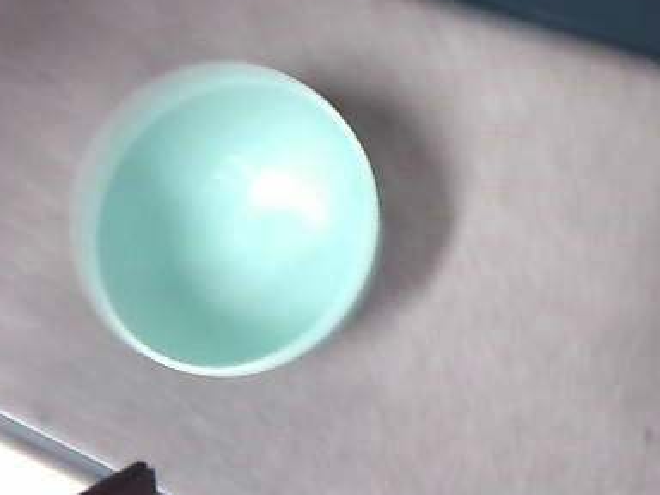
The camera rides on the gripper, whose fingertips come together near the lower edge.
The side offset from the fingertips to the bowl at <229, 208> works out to 9.7 cm to the left.
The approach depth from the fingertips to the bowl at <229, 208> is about 24.5 cm.
